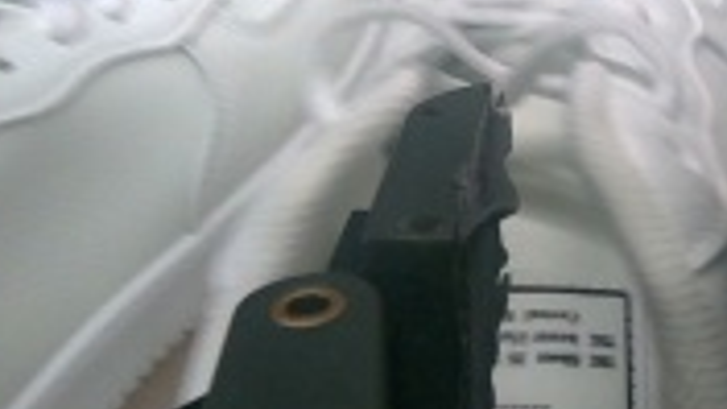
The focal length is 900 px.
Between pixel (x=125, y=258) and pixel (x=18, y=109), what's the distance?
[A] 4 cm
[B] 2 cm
A

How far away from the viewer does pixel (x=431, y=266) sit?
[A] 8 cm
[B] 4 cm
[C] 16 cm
A

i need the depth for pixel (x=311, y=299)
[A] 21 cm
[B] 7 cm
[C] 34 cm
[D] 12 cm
B

